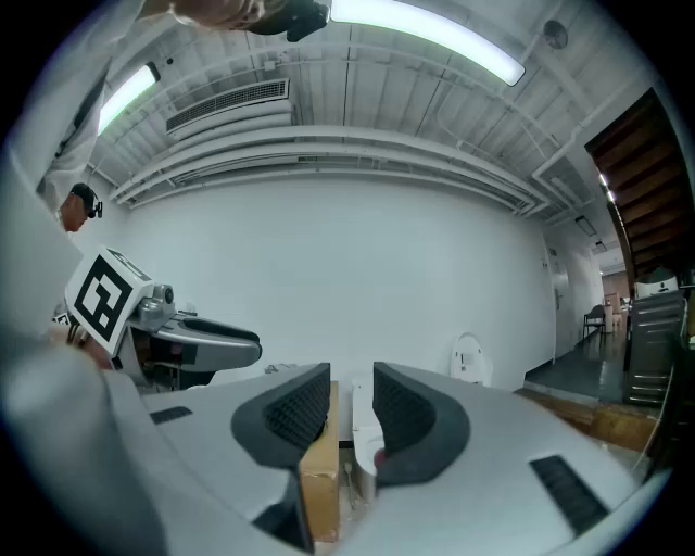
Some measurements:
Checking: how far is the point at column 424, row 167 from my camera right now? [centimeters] The depth is 137.1cm.
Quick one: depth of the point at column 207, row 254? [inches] 50.1in or so.
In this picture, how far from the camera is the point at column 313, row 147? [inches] 44.9in, roughly.
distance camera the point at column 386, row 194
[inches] About 58.0in.
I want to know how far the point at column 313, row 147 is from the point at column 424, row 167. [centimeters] 108.3cm or so.
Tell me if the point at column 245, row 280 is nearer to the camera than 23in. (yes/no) No
